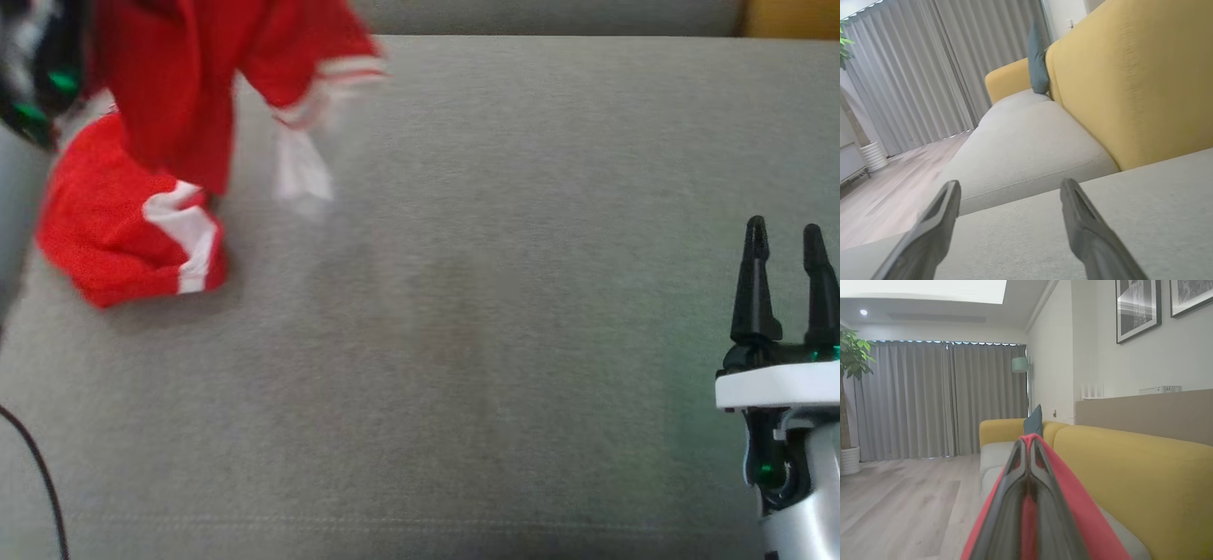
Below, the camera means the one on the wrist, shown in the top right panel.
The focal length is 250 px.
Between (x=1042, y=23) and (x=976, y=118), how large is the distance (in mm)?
1601

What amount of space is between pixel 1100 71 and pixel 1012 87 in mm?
2312

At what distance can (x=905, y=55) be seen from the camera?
3611mm

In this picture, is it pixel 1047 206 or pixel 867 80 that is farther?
pixel 867 80

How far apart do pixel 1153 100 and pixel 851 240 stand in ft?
5.63

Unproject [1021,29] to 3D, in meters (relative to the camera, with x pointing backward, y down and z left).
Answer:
(-3.547, -1.494, 0.071)

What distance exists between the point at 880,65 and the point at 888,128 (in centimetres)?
95.8

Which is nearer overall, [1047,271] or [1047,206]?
[1047,271]

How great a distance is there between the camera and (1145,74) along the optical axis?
1.614 ft

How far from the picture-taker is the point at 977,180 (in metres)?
0.66

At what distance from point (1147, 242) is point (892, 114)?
13.907 feet

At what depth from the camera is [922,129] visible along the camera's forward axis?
3.87 metres

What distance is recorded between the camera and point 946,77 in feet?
12.04

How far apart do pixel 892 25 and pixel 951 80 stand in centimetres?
108.9

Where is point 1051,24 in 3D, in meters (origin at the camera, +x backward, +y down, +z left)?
(-3.234, -1.404, -0.300)

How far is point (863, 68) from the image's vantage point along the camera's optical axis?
365.8 cm

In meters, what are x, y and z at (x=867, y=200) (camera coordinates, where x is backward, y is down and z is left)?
(-2.060, 0.536, 1.417)

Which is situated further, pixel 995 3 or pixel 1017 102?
pixel 995 3

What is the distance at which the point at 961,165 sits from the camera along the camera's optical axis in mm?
803

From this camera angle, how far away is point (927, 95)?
3.75 m

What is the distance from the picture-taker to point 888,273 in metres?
0.06

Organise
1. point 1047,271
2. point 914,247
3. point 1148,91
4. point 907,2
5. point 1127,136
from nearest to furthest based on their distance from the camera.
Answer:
point 914,247 < point 1047,271 < point 1148,91 < point 1127,136 < point 907,2

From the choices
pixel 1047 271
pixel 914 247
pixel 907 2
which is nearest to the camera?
pixel 914 247
